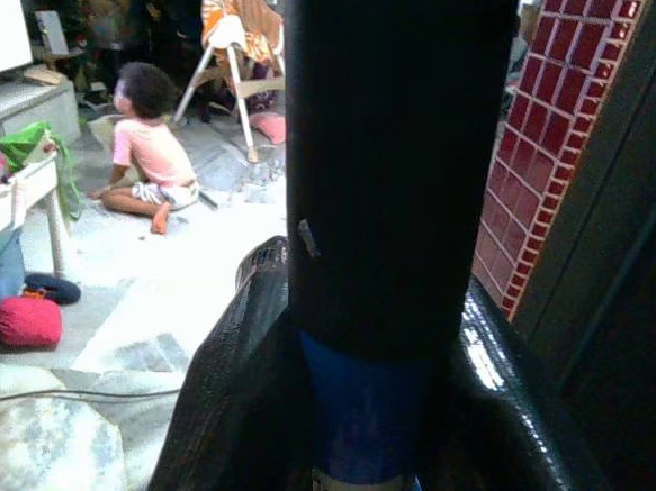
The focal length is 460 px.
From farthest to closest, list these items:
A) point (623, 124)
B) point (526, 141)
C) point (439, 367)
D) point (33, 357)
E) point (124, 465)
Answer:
point (33, 357) → point (124, 465) → point (526, 141) → point (623, 124) → point (439, 367)

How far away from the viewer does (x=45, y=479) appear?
35.09 inches

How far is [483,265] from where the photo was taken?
0.702 metres

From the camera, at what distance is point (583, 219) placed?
560 millimetres

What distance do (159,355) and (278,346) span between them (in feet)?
4.019

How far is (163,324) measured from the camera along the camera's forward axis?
4.174 feet

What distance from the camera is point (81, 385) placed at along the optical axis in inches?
42.19

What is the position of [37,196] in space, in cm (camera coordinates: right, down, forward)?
(-71.5, -12.2, 111.2)

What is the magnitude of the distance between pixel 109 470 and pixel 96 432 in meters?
0.101

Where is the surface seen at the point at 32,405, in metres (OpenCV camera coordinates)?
(-0.659, 0.355, 1.018)

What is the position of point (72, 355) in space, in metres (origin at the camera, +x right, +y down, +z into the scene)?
(-0.641, 0.276, 1.145)

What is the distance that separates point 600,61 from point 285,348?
0.537 metres

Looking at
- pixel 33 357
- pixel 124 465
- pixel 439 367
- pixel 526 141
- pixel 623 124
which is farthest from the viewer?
pixel 33 357

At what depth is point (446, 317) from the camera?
0.060 m

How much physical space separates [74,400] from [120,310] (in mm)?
308

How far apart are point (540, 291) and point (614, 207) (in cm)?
14.2

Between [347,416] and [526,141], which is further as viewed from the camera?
[526,141]

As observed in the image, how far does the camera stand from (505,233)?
636mm

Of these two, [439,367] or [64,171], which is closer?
[439,367]

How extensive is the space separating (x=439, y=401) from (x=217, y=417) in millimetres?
30

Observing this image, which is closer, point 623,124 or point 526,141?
point 623,124

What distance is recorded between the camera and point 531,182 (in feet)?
1.893

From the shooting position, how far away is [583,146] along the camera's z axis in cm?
51.1
